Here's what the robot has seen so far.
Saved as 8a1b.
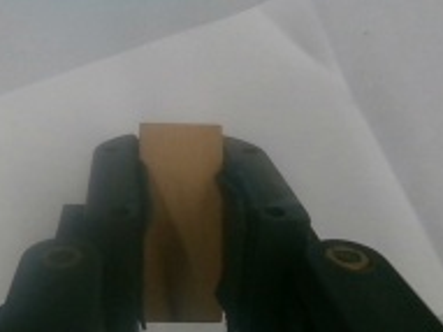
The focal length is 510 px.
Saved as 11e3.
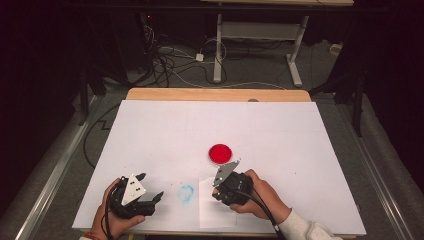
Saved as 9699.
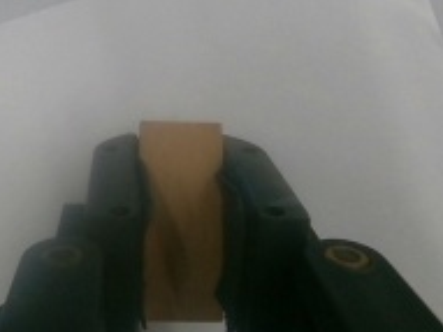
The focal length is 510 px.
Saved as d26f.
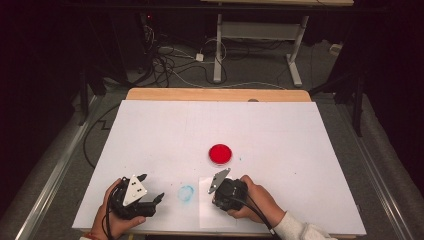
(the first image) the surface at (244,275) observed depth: 82 millimeters
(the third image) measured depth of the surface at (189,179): 91 millimeters
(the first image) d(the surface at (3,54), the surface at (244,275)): 105 millimeters
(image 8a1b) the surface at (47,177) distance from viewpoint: 137 millimeters
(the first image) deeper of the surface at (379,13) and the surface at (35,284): the surface at (379,13)
